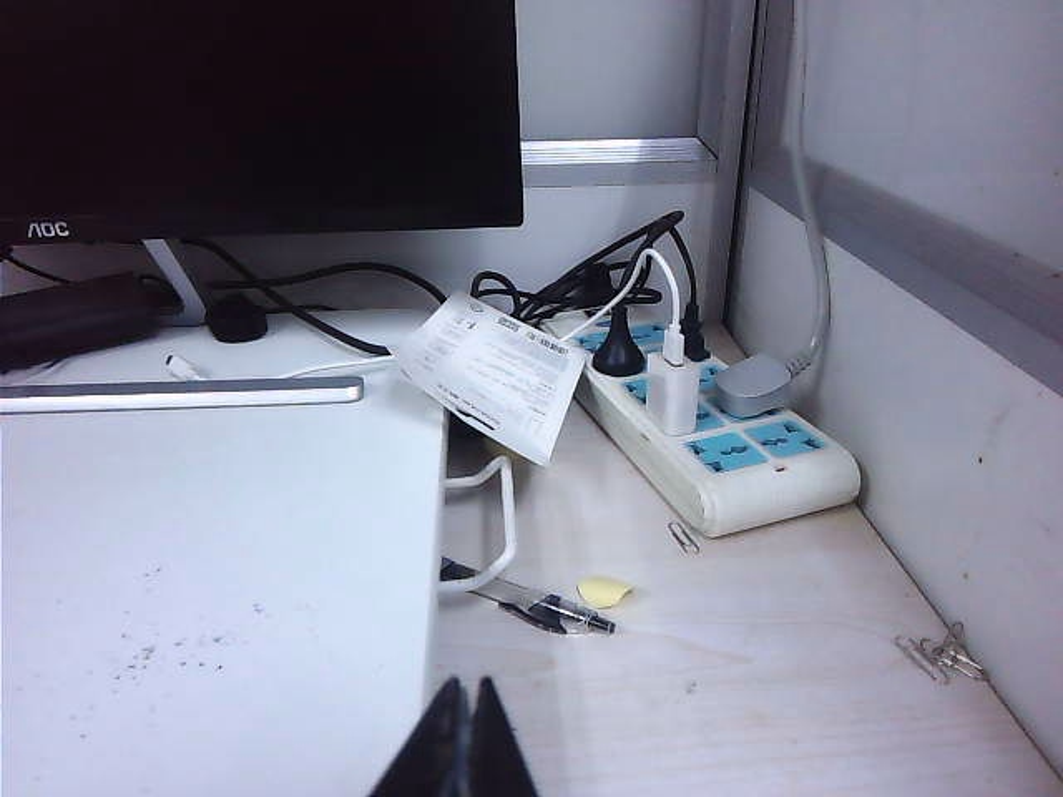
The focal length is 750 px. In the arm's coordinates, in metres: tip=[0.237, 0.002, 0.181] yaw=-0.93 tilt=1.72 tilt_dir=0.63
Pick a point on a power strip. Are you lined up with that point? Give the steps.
Power strip: pixel (713, 440)
Going straight down, the gripper lands: below the picture
Offset right in the picture ~ 0.101 m
Offset up in the picture ~ 0.321 m
Picture right, in the arm's axes = (cos(yaw), sin(yaw)) = (cos(-0.93), sin(-0.93)) = (0.598, -0.802)
Picture up, in the arm's axes = (-sin(yaw), cos(yaw)) = (0.802, 0.598)
Move = offset right * picture right + offset up * picture up = 0.101 * (0.598, -0.802) + 0.321 * (0.802, 0.598) = (0.318, 0.111) m
Goal = tip + move = (0.237, 0.002) + (0.318, 0.111) = (0.555, 0.113) m
Length of the move = sqrt(0.318**2 + 0.111**2) = 0.337 m
Lined up (within 0.02 m)? 0.337 >= 0.02, so no
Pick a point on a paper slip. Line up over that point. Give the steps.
Paper slip: pixel (499, 376)
Going straight down, the gripper lands: below the picture
Offset right in the picture ~ -0.024 m
Offset up in the picture ~ 0.354 m
Picture right, in the arm's axes = (cos(yaw), sin(yaw)) = (cos(-0.93), sin(-0.93)) = (0.598, -0.802)
Picture up, in the arm's axes = (-sin(yaw), cos(yaw)) = (0.802, 0.598)
Move = offset right * picture right + offset up * picture up = -0.024 * (0.598, -0.802) + 0.354 * (0.802, 0.598) = (0.270, 0.231) m
Goal = tip + move = (0.237, 0.002) + (0.270, 0.231) = (0.507, 0.233) m
Length of the move = sqrt(0.270**2 + 0.231**2) = 0.355 m
Lined up before moving (within 0.02 m)? 0.355 >= 0.02, so no
